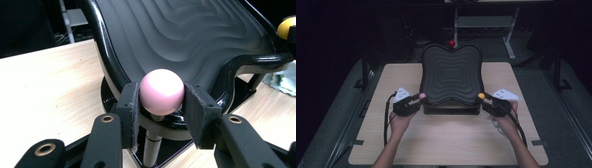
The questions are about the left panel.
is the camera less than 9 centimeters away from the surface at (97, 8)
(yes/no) no
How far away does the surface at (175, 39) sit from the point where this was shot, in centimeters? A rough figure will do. 17 centimeters
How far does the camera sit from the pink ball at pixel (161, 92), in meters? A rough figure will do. 0.08 meters
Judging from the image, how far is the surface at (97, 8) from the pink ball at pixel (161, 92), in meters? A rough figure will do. 0.10 meters
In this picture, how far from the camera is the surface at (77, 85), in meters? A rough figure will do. 0.29 meters
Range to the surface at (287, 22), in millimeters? 217 millimeters
